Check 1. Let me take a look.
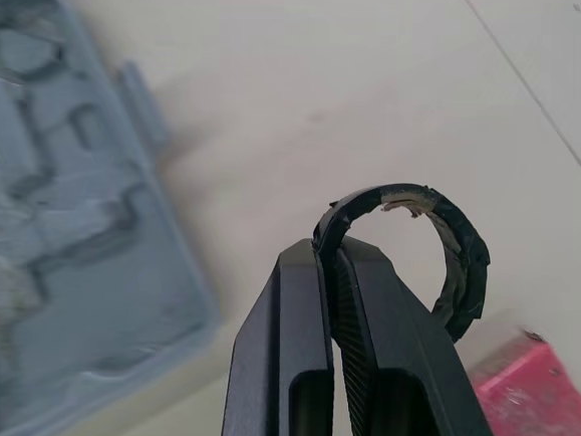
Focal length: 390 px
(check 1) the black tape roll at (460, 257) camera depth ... 9.0 centimetres.
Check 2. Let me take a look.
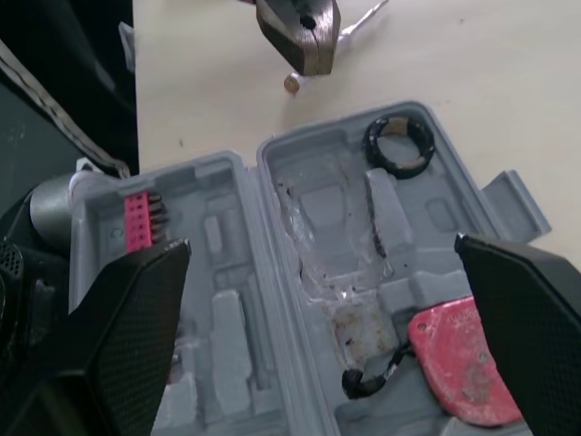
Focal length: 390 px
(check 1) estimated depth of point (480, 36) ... 22.4 centimetres.
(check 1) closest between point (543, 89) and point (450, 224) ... Point (450, 224).
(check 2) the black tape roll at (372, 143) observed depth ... 25.8 centimetres.
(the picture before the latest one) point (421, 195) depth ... 9.2 centimetres.
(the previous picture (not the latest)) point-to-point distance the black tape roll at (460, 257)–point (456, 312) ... 1.2 centimetres.
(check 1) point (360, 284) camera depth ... 7.3 centimetres.
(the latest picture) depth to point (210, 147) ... 30.0 centimetres.
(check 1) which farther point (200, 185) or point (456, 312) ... Point (200, 185).
